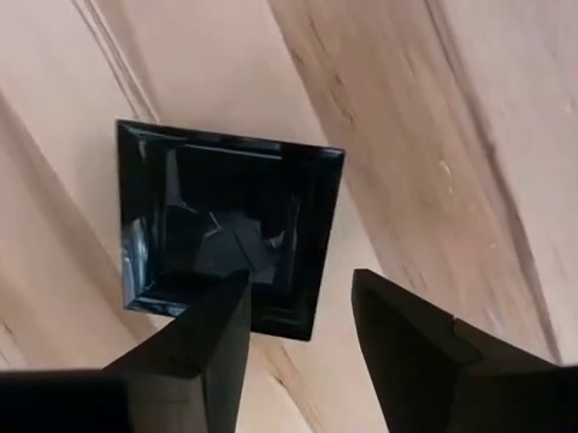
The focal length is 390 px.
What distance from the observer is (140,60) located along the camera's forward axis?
0.364 ft

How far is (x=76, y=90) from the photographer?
0.12m

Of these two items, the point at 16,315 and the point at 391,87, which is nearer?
the point at 391,87

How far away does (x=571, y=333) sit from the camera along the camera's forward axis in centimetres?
12.8

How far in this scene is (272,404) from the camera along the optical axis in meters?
0.15

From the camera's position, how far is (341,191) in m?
0.12

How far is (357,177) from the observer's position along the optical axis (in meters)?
0.12

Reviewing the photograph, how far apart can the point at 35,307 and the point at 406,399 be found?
14.5 cm

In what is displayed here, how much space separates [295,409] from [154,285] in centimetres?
7.9

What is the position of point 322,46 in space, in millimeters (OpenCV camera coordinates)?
(9, -46, 105)

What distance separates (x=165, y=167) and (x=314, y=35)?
54 mm

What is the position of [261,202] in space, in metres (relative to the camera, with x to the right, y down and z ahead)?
(-0.007, -0.004, 0.106)

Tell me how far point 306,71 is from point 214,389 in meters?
0.08

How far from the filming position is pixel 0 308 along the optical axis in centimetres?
15.3

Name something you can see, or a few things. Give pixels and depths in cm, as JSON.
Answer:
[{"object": "square plate", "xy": [226, 223], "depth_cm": 10.9}]

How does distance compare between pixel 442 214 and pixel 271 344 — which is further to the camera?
pixel 271 344

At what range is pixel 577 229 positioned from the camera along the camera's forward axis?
0.378ft

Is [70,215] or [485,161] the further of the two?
[70,215]
